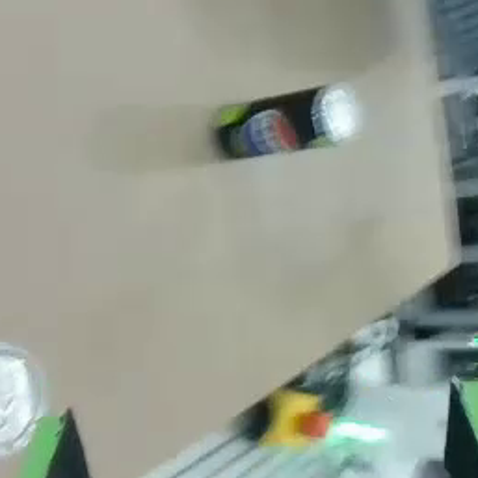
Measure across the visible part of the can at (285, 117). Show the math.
Real size ≈ 5.2 cm
Endpoints: (282, 96), (291, 151)
Size in the image = √((291 − 282)² + (151 − 96)²) = 56 px
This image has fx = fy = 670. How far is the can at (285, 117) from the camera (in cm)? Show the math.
Distance from the camera = focal length × real size / size in the image = 670 × 5.2 / 56 = 62.2 cm
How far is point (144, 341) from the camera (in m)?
0.585
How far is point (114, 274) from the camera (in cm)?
56.3
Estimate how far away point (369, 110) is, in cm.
93.7
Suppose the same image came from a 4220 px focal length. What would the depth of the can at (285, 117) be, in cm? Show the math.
Distance from the camera = focal length × real size / size in the image = 4220 × 5.2 / 56 = 391.9 cm
